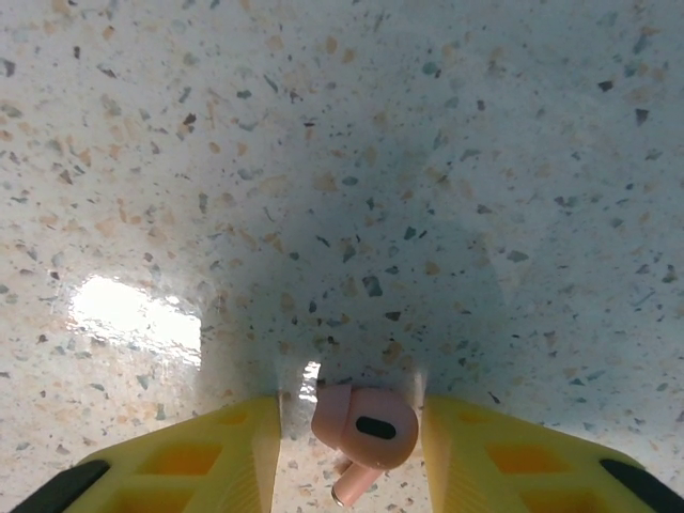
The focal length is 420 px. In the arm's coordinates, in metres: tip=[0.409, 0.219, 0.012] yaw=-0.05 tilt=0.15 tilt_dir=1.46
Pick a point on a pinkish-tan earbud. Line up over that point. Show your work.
Pinkish-tan earbud: pixel (367, 422)
Going straight down, the gripper lands at: (349, 416)
Gap right in the picture ≈ 0.004 m
Gap up in the picture ≈ 0.006 m
Picture right, in the arm's axes = (cos(yaw), sin(yaw)) = (cos(-0.05), sin(-0.05)) = (0.999, -0.050)
Picture up, in the arm's axes = (-sin(yaw), cos(yaw)) = (0.050, 0.999)
Move = gap right × picture right + gap up × picture up = 0.004 × (0.999, -0.050) + 0.006 × (0.050, 0.999) = (0.004, 0.006) m
Goal = tip + move = (0.409, 0.219) + (0.004, 0.006) = (0.413, 0.225) m
Length of the move = √(0.004² + 0.006²) = 0.007 m
Lined up to begin with (within 0.02 m)? 0.007 < 0.02, so yes
